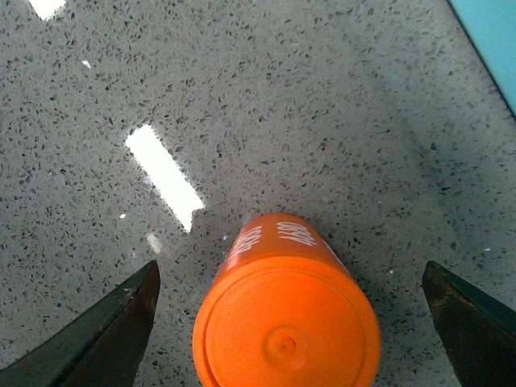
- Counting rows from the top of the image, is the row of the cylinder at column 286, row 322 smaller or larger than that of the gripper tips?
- Larger.
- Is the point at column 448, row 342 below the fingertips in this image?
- Yes.
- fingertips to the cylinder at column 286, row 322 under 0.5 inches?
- No.
